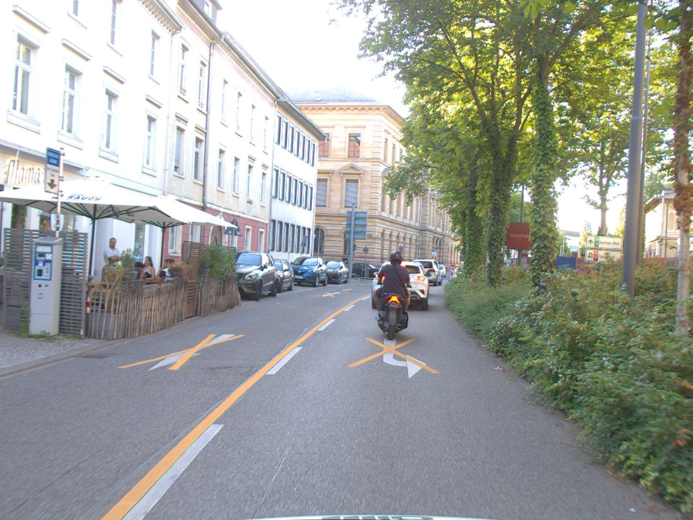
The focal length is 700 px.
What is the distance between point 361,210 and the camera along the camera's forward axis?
7119cm

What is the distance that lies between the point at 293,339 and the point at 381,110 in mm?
59131

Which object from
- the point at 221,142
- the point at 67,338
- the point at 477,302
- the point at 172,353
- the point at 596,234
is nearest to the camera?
the point at 172,353

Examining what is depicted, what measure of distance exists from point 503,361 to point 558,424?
430 centimetres

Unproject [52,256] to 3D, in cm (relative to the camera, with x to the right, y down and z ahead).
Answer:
(-517, -6, 1222)

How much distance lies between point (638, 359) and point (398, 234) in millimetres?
73703

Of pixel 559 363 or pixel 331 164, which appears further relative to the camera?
pixel 331 164

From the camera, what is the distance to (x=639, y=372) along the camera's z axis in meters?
6.36

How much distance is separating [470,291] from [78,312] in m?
9.89

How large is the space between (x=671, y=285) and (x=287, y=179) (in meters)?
41.8

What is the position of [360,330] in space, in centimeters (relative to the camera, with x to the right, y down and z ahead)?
(31, 149, 1552)

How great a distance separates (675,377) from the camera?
5.29 meters

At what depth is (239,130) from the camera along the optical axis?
38586 mm

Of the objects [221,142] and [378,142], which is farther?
[378,142]

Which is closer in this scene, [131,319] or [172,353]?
[172,353]

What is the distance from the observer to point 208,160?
33.3 meters

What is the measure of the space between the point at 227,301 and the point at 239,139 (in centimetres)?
1977

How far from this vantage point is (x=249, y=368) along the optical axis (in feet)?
32.7

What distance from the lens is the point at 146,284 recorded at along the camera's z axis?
17.0 m

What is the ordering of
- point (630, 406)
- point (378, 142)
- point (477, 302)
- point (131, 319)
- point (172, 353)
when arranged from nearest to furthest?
point (630, 406) < point (172, 353) < point (131, 319) < point (477, 302) < point (378, 142)

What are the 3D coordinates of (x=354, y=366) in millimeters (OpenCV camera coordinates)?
(110, 1473, 10155)

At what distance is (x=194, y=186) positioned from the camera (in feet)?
105

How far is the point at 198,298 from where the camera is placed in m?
18.1
